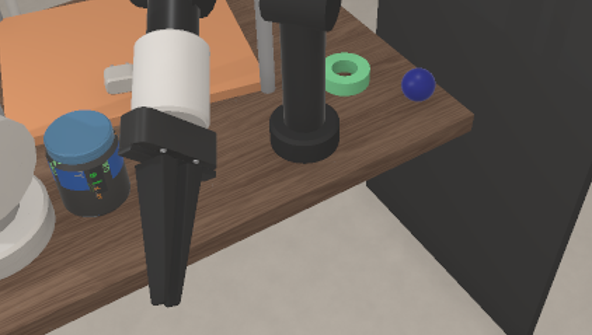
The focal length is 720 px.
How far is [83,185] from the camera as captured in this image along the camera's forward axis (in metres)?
0.706

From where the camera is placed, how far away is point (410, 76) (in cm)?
84.2

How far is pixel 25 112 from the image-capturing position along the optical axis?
847mm

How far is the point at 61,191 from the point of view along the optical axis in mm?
726

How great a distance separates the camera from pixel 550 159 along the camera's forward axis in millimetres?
1162
